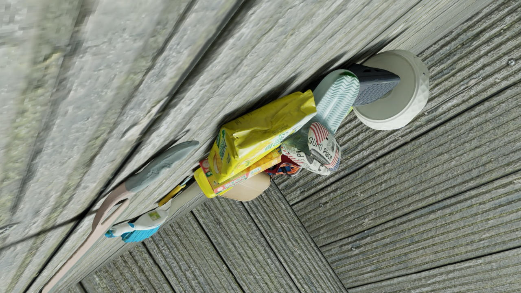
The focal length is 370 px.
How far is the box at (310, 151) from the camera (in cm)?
73.2
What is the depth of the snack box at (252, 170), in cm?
78.5
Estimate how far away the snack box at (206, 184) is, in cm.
86.5
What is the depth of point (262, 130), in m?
0.624
